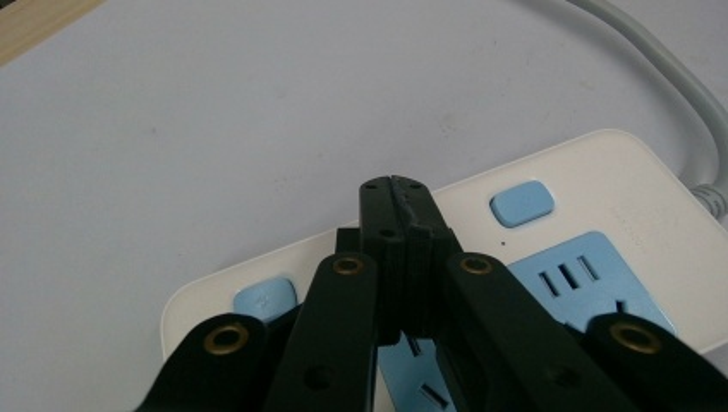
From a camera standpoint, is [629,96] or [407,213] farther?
[629,96]

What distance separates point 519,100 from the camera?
0.169 metres

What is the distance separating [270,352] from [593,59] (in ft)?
0.634

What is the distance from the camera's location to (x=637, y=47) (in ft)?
0.558

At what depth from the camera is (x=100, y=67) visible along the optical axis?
0.200 metres

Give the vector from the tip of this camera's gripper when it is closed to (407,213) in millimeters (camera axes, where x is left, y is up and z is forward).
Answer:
(-1, 0, -22)

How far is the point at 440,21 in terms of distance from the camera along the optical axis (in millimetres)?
194

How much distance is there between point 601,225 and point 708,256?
2.9 cm

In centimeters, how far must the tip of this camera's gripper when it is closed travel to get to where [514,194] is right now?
3.9

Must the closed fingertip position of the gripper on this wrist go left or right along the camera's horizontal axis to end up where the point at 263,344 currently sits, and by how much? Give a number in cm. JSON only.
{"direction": "left", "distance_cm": 2.6}

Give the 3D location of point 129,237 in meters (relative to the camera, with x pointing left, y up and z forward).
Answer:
(0.098, -0.013, 0.154)

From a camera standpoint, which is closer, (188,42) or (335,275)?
(335,275)

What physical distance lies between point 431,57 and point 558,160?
8.9 centimetres

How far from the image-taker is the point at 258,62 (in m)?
0.193

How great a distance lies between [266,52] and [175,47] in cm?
5.3

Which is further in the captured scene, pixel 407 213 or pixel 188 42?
pixel 188 42

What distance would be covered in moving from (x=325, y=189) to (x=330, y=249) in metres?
0.046

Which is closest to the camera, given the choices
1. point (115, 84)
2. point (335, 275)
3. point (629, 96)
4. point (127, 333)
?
point (335, 275)

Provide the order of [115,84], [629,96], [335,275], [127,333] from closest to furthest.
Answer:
[335,275], [127,333], [629,96], [115,84]

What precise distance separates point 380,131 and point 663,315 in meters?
0.119

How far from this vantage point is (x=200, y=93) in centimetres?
18.7

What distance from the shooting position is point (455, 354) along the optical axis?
0.233ft

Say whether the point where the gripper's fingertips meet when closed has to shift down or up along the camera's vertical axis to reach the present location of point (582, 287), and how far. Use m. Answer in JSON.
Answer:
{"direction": "down", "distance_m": 0.021}

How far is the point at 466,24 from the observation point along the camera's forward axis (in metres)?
0.191

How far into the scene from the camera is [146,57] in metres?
0.201

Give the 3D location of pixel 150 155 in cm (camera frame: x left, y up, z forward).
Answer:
(10.0, 2.4, 17.2)

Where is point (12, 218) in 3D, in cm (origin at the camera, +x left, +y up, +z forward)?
(15.4, -0.5, 16.2)
